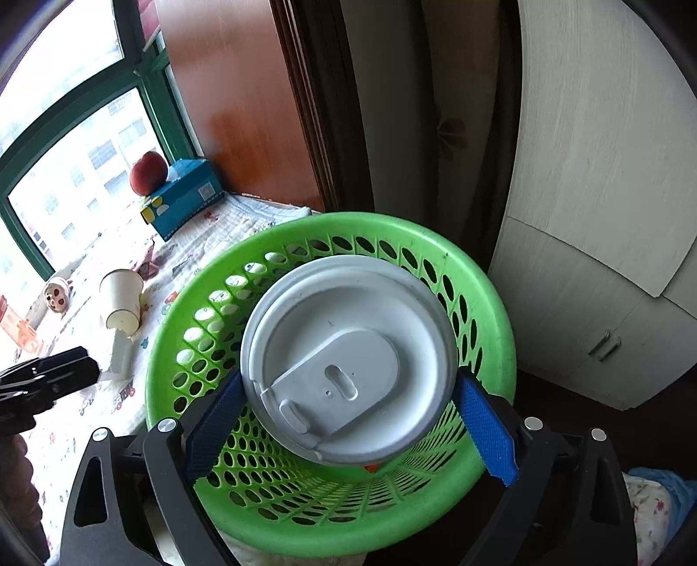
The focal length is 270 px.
deeper object, pixel x=449, y=281 vs pixel x=174, y=244: pixel x=174, y=244
farthest of pixel x=521, y=232 and pixel x=132, y=410: pixel x=521, y=232
est. distance pixel x=176, y=390 to pixel x=521, y=232: 21.2 inches
lens-to-pixel x=486, y=281 distance: 6.7 inches
range to pixel x=176, y=390: 6.9 inches
pixel x=517, y=226 depth value: 15.6 inches
